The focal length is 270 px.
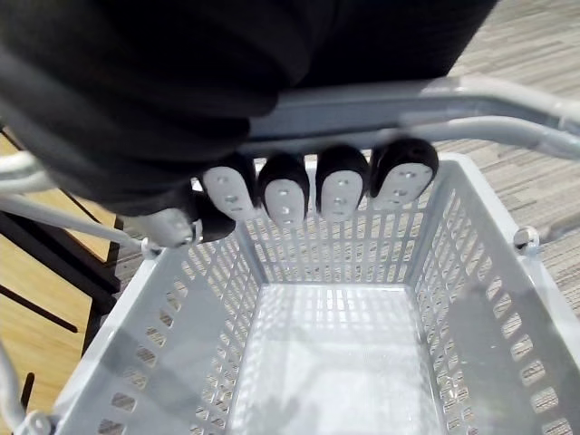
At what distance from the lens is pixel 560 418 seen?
0.367 feet

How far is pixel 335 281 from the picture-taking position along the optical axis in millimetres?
386

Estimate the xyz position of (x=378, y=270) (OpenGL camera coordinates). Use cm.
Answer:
(12.4, -5.8, -36.3)

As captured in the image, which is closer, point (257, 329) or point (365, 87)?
point (365, 87)

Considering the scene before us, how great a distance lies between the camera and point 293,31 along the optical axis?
5.1 centimetres

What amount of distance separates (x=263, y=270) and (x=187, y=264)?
0.161 metres

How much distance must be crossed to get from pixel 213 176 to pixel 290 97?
2.9 cm

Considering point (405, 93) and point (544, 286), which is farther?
point (544, 286)

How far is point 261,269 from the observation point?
0.383 meters

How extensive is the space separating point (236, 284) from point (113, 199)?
10.75 inches

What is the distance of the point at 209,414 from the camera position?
264 millimetres

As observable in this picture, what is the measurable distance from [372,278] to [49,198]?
2.744 ft

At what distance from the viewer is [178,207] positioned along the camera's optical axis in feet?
0.265

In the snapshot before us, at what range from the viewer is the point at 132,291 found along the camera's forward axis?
7.53 inches

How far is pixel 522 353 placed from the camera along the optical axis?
14.5cm

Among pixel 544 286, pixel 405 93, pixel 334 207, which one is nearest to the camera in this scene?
pixel 405 93

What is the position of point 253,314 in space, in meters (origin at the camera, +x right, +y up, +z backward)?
(-0.042, -0.119, -0.373)

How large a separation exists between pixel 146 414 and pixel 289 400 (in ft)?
0.580

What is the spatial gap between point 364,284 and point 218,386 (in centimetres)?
22.0

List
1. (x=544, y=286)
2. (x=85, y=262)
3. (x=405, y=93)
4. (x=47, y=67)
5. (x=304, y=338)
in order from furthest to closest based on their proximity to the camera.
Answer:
(x=85, y=262) → (x=304, y=338) → (x=544, y=286) → (x=405, y=93) → (x=47, y=67)

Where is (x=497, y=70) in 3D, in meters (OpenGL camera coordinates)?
(1.021, 0.747, -1.312)

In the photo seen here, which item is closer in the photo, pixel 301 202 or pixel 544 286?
pixel 301 202

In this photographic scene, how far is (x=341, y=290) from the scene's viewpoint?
0.378m
